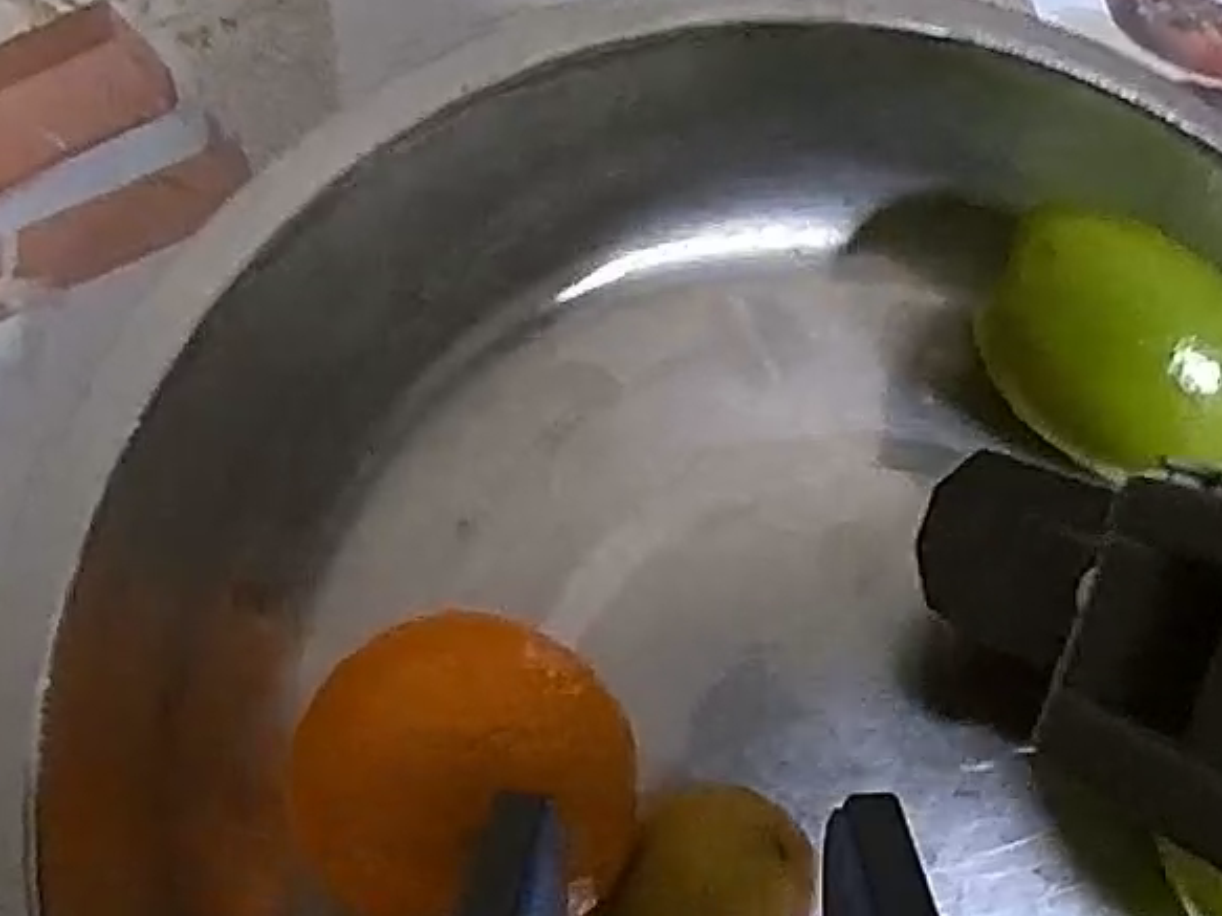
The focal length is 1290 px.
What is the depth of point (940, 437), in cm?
19.9
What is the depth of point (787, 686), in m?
0.180
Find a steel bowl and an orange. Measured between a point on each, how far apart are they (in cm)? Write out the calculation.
Steel bowl: at (594, 332), depth ~ 18.7 cm
Orange: at (453, 711), depth ~ 13.6 cm
Difference in the image plane ~ 4.8 cm
Depth difference = 18.7 - 13.6 = 5.1 cm
Straight-line distance = sqrt(difference in the image plane**2 + depth difference**2) = sqrt(4.8**2 + 5.1**2) = 7.0 cm
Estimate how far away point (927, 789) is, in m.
0.181
